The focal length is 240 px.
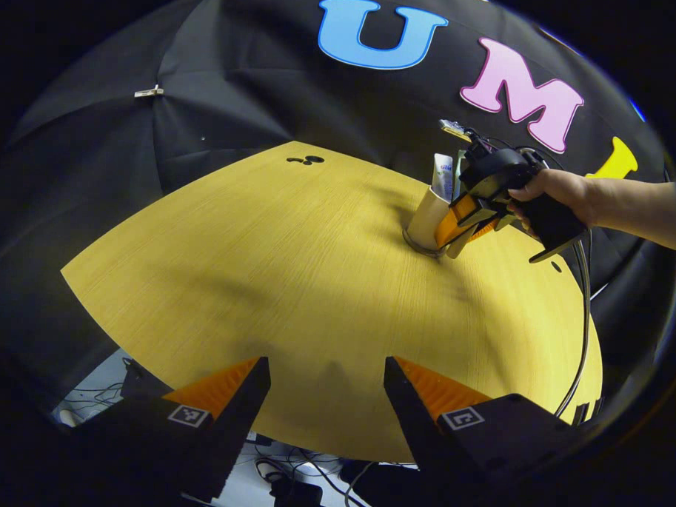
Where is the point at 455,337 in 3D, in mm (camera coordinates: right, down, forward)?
(156, 123, 267)

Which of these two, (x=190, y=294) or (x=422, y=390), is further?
(x=190, y=294)

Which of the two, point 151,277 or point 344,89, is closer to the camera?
point 151,277

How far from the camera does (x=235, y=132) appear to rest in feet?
1.92

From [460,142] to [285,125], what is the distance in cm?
52.6

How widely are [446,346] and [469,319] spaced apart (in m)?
0.07

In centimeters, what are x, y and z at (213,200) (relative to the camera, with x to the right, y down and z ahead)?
(-21.4, -10.6, 36.2)

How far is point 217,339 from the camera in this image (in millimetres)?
195

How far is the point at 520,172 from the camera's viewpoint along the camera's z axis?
0.643 ft

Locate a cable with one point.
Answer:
(584, 319)

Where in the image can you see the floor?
[101, 389]

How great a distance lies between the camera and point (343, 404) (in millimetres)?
177

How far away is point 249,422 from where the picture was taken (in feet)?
0.28

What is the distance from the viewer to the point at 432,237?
1.203 feet

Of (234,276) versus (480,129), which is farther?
(480,129)

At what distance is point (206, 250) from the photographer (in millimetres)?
276

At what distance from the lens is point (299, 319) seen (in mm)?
241

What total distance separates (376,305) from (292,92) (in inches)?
26.45

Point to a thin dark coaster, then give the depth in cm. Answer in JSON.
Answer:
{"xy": [417, 247], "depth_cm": 38.8}

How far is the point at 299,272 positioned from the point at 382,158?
54.6 centimetres
